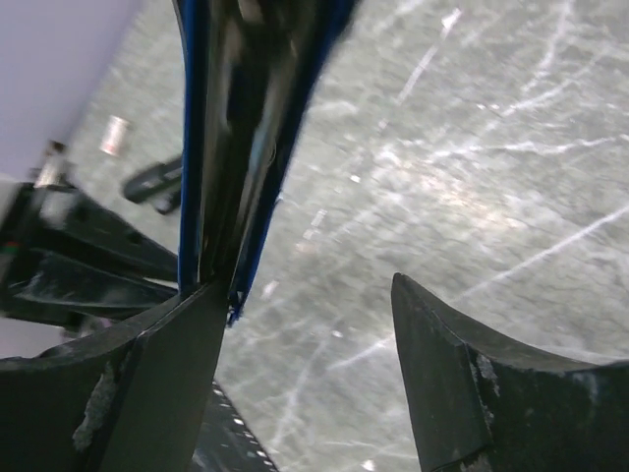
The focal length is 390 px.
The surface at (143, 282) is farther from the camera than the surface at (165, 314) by 11.4 centimeters.
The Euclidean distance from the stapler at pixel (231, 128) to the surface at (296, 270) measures 28.6 centimeters.
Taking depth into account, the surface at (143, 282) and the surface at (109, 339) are 14.1 centimeters apart.
